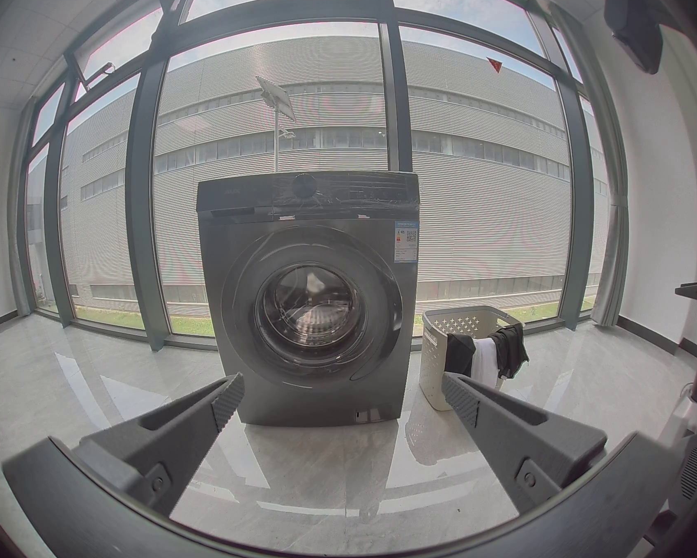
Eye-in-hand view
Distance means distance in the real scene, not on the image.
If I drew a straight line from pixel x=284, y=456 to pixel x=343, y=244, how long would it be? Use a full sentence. A string stretched from pixel x=284, y=456 to pixel x=343, y=244 would measure 0.693 m.
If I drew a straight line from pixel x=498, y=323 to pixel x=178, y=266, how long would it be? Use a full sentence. A string stretched from pixel x=498, y=323 to pixel x=178, y=266 would measure 1.728 m.
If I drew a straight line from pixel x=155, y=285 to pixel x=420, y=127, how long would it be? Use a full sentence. A string stretched from pixel x=155, y=285 to pixel x=420, y=127 would measure 1.785 m.
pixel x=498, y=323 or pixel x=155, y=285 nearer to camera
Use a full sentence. The nearer to the camera, of pixel x=498, y=323 and pixel x=155, y=285, is pixel x=498, y=323.
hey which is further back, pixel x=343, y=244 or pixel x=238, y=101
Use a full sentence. Comparing pixel x=343, y=244 with pixel x=238, y=101, the object at greater depth is pixel x=238, y=101.
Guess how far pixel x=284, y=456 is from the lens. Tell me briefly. The distance between the lens and pixel x=284, y=456 is 0.555 m.
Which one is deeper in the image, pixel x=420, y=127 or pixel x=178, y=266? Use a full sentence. Of pixel x=178, y=266 and pixel x=420, y=127, the one with the larger depth is pixel x=178, y=266.
